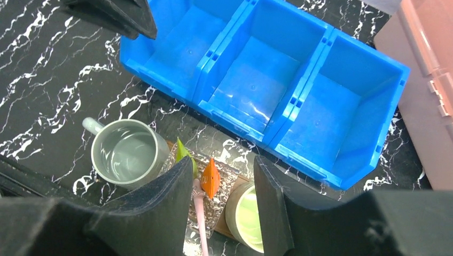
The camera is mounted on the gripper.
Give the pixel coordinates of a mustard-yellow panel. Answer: no mustard-yellow panel in view
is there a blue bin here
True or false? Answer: true
